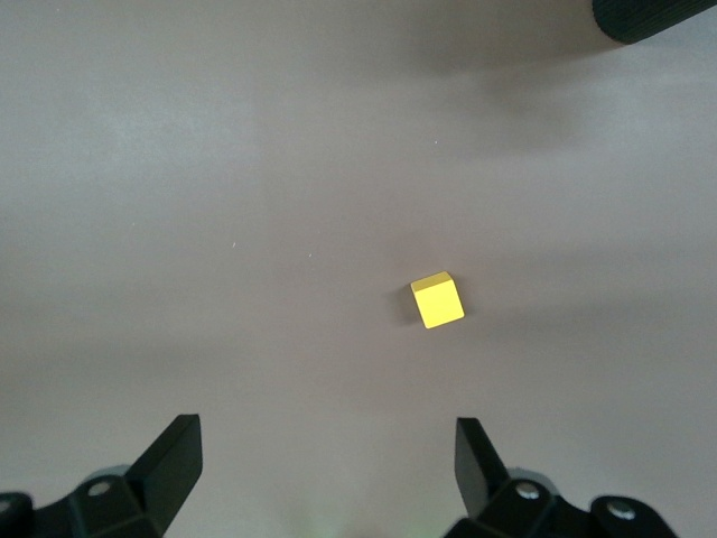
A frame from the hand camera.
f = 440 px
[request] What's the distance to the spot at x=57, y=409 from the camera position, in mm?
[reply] Roughly 611 mm
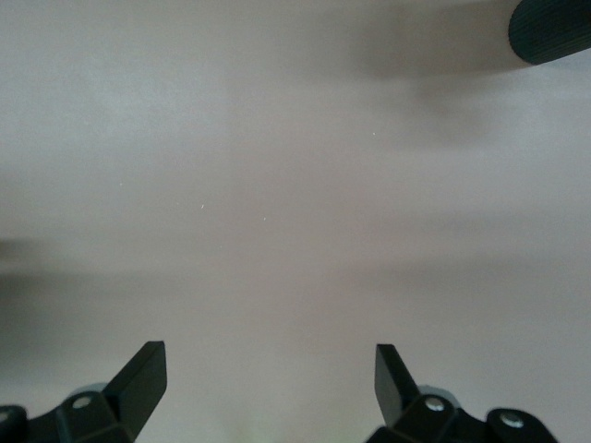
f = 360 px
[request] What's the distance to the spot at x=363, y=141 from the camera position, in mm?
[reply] Roughly 534 mm
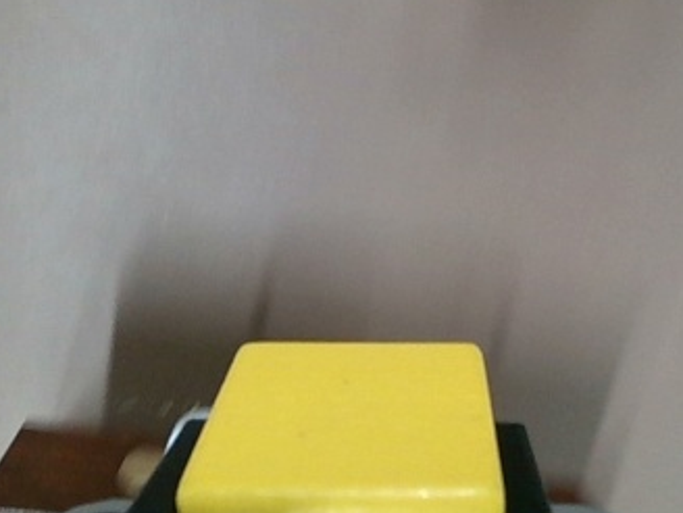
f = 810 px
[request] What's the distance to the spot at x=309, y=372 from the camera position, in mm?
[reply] Roughly 162 mm
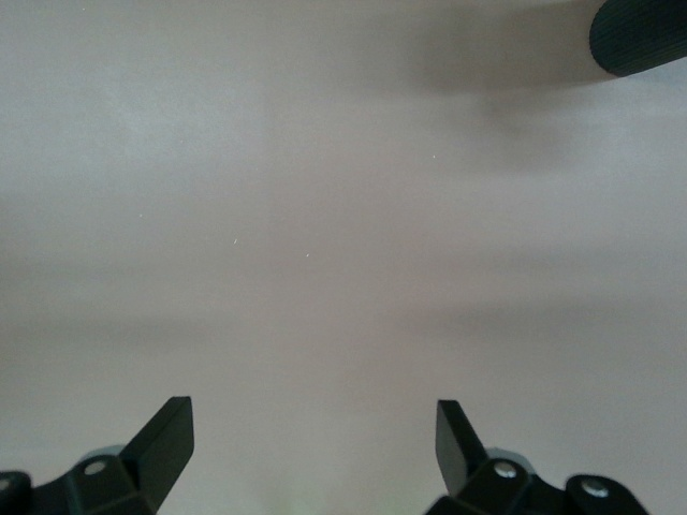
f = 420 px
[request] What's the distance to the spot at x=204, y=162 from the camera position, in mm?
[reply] Roughly 538 mm
